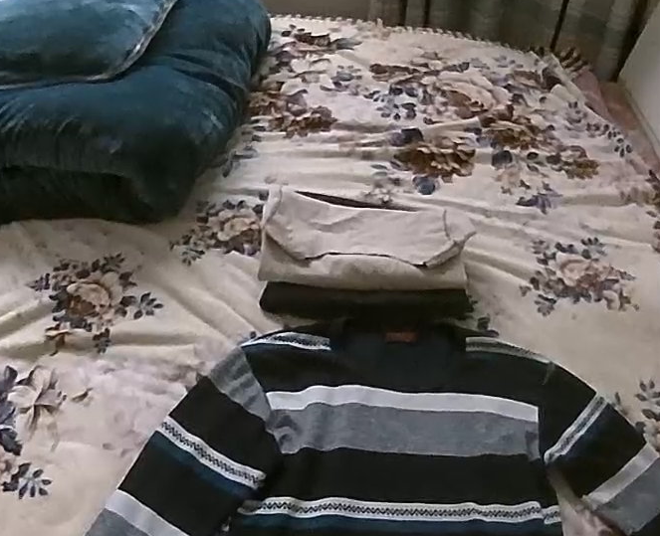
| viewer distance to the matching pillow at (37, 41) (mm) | 1114 |
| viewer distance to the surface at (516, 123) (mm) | 1401 |
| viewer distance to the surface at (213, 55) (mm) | 1210 |
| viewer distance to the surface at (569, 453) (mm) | 821 |
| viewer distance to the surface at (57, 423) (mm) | 788 |
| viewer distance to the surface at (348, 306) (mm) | 955 |
